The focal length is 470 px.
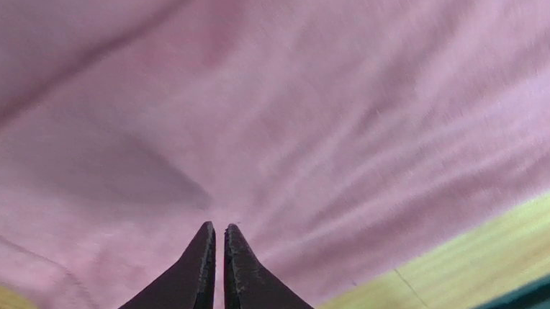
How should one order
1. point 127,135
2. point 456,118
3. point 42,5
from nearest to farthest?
point 42,5
point 127,135
point 456,118

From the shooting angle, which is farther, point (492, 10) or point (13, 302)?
point (13, 302)

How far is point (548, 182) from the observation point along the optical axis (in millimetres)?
203

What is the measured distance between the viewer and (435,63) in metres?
0.15

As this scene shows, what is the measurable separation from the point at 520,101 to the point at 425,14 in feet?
0.17

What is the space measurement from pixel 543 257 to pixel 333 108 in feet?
0.54

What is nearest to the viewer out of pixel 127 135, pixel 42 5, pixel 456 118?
pixel 42 5

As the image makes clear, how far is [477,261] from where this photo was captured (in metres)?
0.24

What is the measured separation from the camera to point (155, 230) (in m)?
0.17

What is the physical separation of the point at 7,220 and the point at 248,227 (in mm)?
85

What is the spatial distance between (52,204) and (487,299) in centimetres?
23.7

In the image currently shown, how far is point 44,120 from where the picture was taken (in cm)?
12.8

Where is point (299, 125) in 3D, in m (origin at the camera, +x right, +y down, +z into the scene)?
(0.007, -0.009, 0.152)

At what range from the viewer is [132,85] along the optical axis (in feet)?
0.42

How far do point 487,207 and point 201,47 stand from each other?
5.61 inches

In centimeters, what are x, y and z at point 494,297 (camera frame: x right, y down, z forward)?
(12.0, 7.9, 26.9)

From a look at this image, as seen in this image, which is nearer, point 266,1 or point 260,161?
point 266,1

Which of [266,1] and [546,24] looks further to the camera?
[546,24]

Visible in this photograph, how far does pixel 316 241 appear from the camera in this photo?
191 millimetres

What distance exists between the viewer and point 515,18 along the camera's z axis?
0.14m

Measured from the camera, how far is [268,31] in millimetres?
129

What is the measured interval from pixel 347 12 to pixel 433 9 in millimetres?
24

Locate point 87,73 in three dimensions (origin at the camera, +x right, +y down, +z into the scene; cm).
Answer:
(-5.1, -2.2, 12.4)
